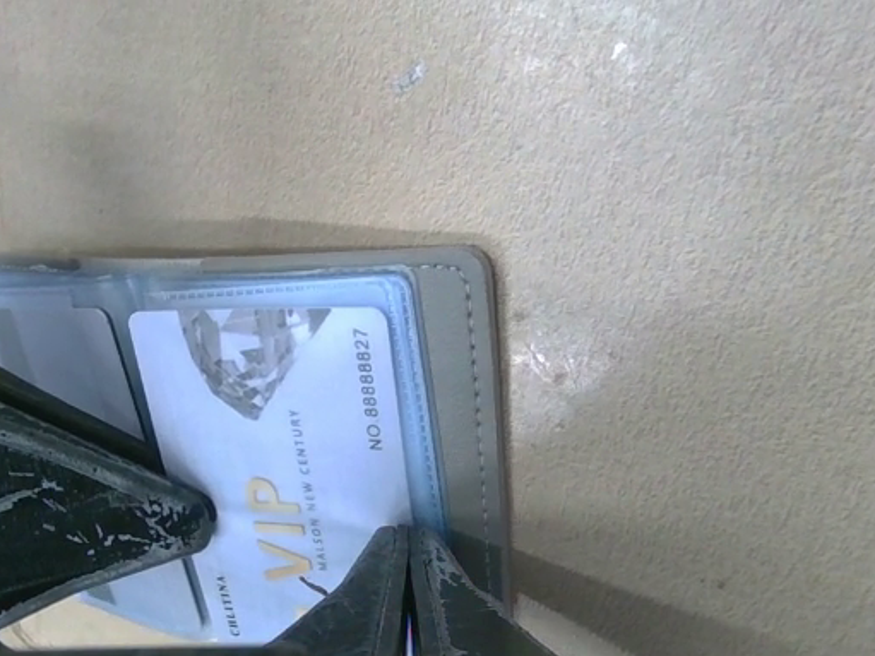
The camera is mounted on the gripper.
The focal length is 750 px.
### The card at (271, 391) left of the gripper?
yes

